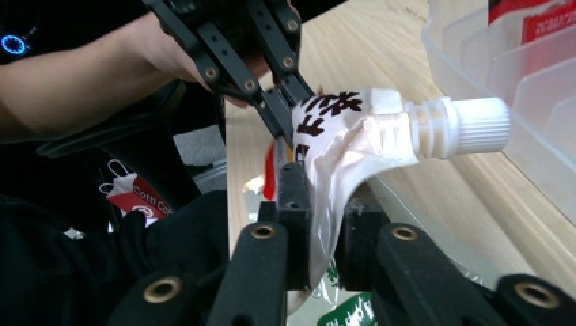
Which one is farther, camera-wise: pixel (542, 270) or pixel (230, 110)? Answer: pixel (230, 110)
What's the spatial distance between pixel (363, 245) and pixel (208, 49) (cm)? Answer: 13.6
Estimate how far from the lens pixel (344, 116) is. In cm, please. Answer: 8.8
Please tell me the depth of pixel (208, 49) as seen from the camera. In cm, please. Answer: 16.3
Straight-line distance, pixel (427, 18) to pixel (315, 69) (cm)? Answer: 13.8
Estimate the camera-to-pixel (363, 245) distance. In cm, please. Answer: 7.7
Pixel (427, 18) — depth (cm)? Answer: 33.6
